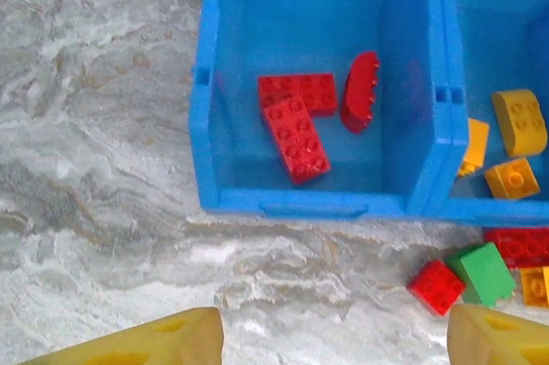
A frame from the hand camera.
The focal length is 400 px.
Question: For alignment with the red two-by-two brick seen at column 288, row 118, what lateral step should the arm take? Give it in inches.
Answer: Left: 1.3 inches.

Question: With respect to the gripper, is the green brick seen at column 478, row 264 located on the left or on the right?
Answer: Right.

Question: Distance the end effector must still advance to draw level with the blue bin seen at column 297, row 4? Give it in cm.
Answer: 33.4 centimetres.

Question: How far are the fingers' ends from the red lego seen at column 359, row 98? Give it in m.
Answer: 0.248 metres.

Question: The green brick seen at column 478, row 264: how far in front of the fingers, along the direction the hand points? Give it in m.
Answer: 0.177 metres.

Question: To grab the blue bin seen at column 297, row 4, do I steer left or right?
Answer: Left.

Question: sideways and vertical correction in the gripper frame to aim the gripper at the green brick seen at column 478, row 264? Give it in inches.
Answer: Right: 4.4 inches / down: 4.6 inches.

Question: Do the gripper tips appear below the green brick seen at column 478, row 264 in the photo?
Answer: Yes.

